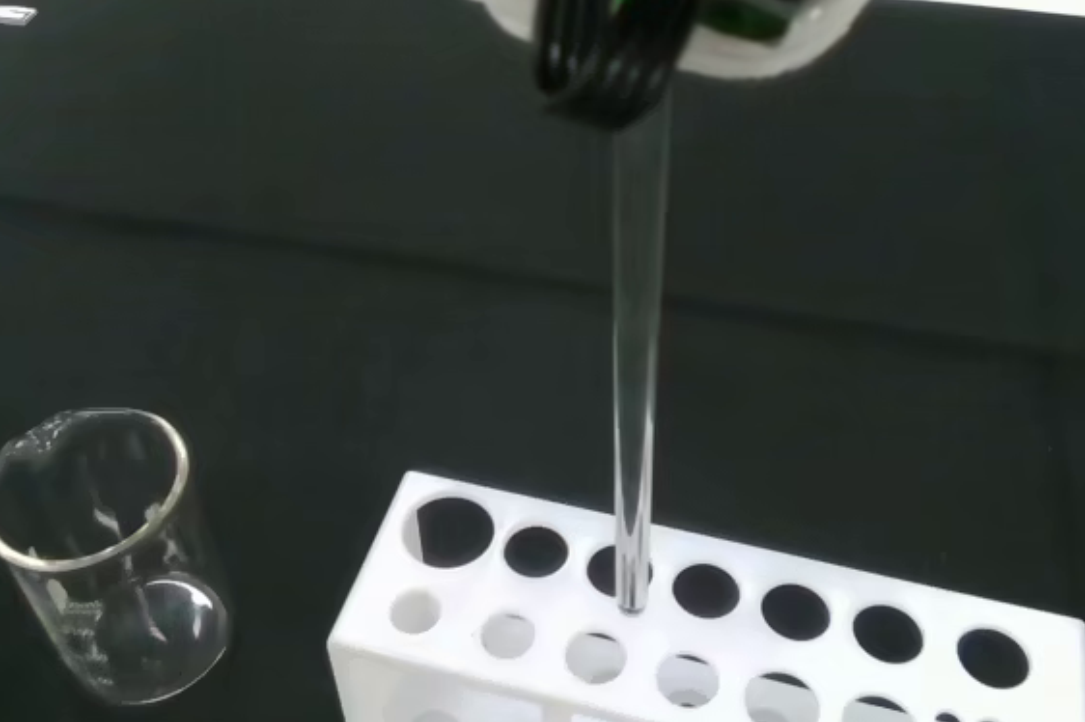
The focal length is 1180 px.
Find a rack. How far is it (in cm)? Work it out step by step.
Pixel: (705, 663)
Opposite edges: (338, 620), (1076, 620)
Span in pixels = 1076 - 338 = 738 px
True span ≈ 23.5 cm
Depth = focal length * true span / span in pixels = 1180 * 23.5 / 738 = 37.6 cm
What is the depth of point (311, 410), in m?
0.553
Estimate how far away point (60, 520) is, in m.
0.440
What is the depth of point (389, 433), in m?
0.543
